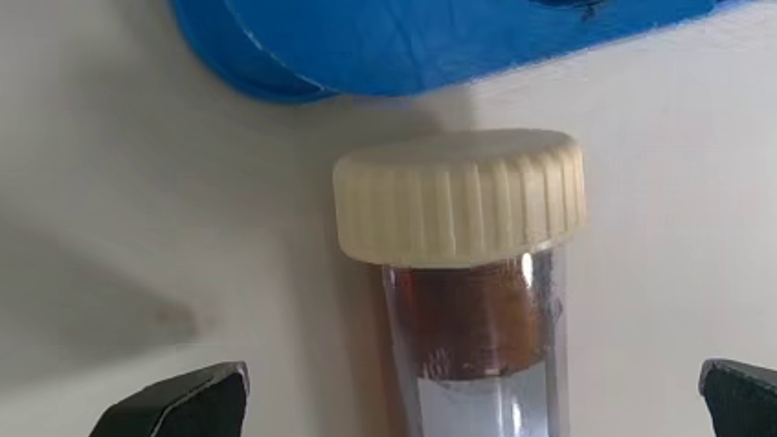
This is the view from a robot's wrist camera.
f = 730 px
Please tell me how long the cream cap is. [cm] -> 3.6 centimetres.
